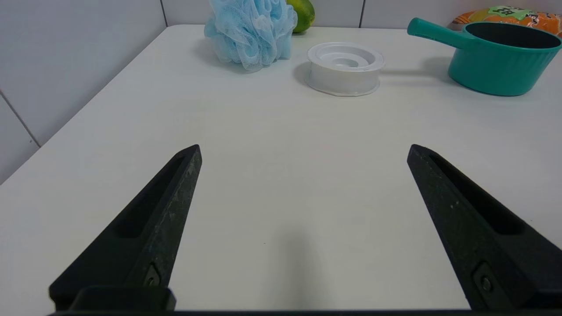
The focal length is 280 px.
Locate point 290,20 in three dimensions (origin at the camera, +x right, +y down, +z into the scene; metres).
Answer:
(0.015, -0.206, 0.417)

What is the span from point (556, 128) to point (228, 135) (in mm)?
359

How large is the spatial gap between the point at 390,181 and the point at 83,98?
38.1 centimetres

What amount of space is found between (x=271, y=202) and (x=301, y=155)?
65mm

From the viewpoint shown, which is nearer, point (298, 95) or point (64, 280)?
point (64, 280)

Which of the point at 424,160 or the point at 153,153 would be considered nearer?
the point at 424,160

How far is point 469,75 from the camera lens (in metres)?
0.372

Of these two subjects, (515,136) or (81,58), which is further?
(81,58)

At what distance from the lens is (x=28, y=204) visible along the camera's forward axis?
0.230 meters

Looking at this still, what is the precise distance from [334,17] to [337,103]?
322 mm

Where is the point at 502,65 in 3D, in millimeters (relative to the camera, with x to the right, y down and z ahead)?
(270, -115, 341)

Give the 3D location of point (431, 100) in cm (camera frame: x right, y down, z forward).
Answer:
(19.0, -7.4, 35.4)

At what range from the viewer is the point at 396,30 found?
565mm

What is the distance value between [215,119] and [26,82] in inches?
7.46

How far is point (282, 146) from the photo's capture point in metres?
0.286

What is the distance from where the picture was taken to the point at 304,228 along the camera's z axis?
0.215 m

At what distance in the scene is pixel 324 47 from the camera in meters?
0.399

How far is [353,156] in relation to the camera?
27.6cm

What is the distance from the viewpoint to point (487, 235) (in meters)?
0.075

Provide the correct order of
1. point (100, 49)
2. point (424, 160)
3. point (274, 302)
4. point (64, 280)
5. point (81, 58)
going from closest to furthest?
1. point (64, 280)
2. point (424, 160)
3. point (274, 302)
4. point (81, 58)
5. point (100, 49)

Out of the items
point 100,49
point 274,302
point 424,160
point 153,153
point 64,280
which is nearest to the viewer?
point 64,280

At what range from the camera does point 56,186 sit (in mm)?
244

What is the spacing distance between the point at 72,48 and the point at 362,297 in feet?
1.341
